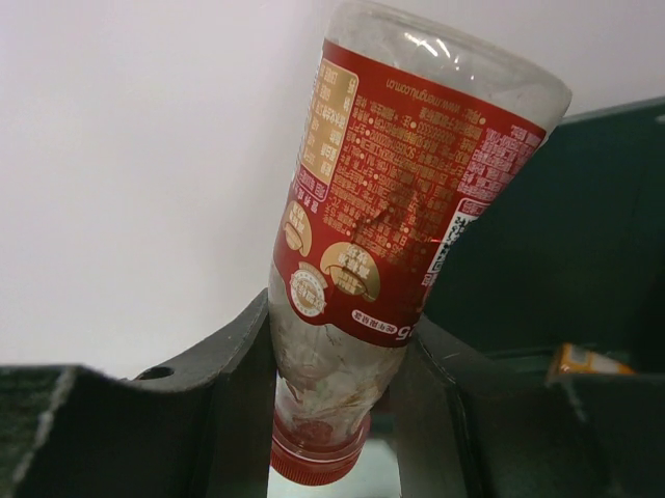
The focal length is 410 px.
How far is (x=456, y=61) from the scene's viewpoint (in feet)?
0.217

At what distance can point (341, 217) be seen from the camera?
3.33 inches

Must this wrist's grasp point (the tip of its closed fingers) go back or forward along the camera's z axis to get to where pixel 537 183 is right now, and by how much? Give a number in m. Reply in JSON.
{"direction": "forward", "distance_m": 0.233}

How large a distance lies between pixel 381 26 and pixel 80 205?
1.683ft

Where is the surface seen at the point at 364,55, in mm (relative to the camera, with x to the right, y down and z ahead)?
(5, -35, 73)

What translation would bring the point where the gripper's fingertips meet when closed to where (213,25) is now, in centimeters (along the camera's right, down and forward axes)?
(-10.6, -21.3, 19.8)

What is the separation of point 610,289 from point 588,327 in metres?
0.066

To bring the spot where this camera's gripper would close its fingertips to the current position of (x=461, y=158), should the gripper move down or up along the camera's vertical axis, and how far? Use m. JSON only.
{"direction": "up", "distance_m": 0.034}

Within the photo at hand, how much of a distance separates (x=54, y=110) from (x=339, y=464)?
448 millimetres

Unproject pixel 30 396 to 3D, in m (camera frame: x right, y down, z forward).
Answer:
(-0.025, 0.012, 0.033)

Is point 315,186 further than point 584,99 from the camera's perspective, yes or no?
No

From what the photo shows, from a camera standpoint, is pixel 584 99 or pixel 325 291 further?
pixel 584 99

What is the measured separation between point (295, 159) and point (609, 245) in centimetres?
33.6

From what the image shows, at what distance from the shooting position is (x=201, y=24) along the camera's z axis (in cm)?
34.7

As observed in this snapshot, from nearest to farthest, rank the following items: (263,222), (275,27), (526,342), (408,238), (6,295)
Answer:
(408,238) < (275,27) < (263,222) < (526,342) < (6,295)

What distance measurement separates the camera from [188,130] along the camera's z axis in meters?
0.411

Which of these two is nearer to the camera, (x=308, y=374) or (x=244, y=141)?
(x=308, y=374)

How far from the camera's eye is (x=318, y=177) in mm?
86

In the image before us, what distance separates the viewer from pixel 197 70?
372mm

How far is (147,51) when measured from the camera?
363 millimetres

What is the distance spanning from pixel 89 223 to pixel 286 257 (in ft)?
1.618

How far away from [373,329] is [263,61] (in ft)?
1.121

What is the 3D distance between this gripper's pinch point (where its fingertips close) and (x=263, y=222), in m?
0.346

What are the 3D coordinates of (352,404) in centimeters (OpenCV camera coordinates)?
(0.4, 3.9, 10.5)

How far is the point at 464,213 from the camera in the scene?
0.080m

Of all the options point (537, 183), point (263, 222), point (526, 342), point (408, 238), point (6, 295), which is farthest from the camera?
point (6, 295)

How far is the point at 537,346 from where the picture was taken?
1.740 ft
